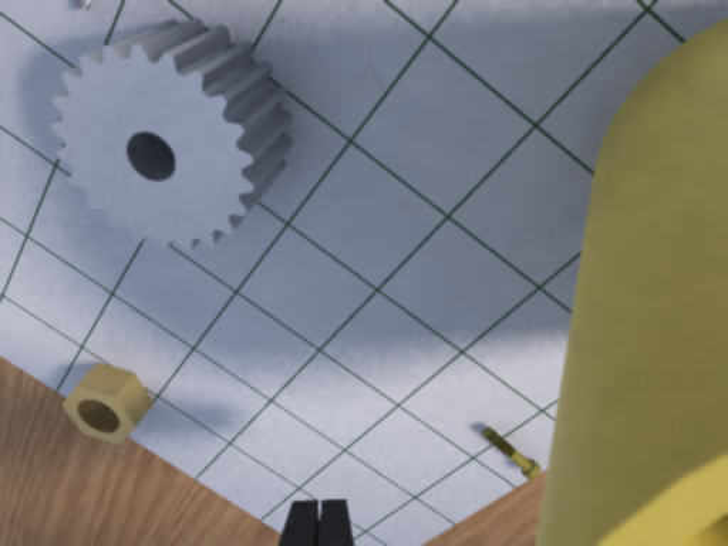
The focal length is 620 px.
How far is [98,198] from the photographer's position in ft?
0.377

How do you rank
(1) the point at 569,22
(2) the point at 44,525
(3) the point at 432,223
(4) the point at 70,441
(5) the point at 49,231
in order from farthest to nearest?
(2) the point at 44,525 > (4) the point at 70,441 > (5) the point at 49,231 > (3) the point at 432,223 > (1) the point at 569,22

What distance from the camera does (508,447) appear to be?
0.151m

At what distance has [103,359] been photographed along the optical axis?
0.172 m

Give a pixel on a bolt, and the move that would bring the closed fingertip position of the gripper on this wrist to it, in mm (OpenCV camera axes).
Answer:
(512, 454), offset (46, -8, 17)

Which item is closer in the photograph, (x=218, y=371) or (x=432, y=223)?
(x=432, y=223)

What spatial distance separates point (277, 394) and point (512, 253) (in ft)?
0.244

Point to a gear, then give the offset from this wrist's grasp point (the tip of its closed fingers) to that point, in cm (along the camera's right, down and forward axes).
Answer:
[184, 118], offset (-2.0, -7.8, -3.3)

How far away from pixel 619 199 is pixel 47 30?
11.3 cm

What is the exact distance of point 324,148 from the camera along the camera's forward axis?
0.123 meters

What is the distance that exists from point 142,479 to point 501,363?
0.417 feet

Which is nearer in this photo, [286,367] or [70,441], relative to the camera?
[286,367]

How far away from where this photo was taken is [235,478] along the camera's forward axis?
7.40 inches

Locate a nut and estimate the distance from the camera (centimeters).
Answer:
(115,394), 16.4 centimeters

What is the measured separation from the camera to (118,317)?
6.38 inches

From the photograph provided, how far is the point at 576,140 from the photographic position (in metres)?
0.111

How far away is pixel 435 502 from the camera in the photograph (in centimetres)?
17.3

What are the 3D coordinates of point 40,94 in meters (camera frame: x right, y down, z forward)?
(-0.069, -0.038, 0.131)

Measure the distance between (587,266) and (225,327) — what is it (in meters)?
0.105

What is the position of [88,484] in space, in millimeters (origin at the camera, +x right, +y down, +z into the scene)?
(-93, 71, 209)
